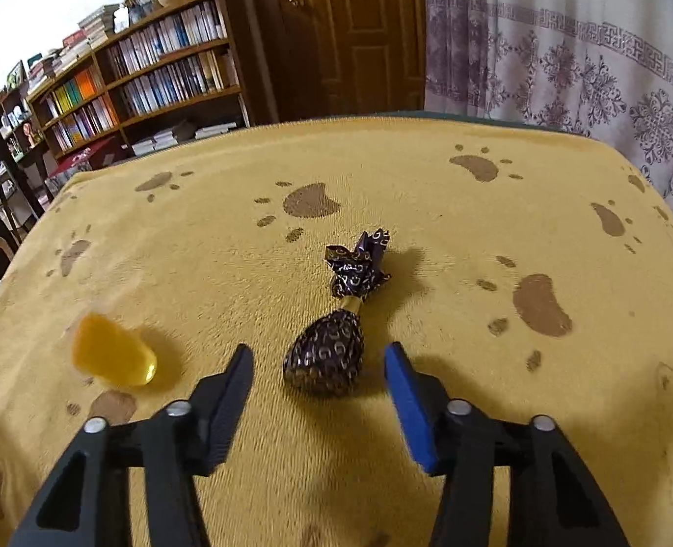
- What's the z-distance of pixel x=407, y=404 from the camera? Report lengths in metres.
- I'd say 0.09 m.
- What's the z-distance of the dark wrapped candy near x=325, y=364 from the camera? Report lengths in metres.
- I'd say 0.11 m.
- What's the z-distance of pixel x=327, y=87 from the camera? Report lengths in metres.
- I'd say 1.35 m.
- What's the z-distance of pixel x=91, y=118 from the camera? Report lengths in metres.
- I'd say 1.23 m.
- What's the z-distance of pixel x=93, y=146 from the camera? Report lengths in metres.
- I'd say 1.24 m.
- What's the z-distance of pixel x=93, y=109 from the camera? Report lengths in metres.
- I'd say 1.19 m.
